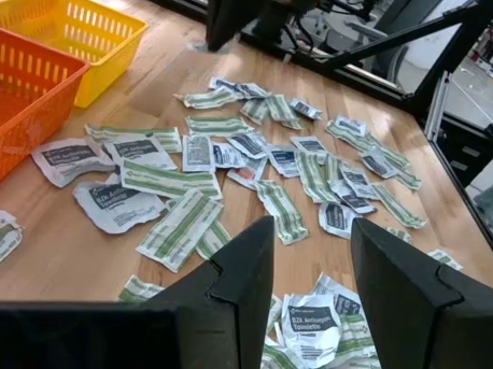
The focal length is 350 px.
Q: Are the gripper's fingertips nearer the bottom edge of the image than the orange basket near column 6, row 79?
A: yes
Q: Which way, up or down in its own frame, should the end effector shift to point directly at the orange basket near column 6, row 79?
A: up
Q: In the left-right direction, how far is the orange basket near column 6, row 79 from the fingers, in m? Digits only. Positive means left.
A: 0.259
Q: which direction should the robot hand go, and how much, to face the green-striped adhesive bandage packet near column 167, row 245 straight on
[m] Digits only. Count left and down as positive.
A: 0.100, 0.085
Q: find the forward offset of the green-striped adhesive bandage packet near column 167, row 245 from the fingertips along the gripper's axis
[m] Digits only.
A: 0.136
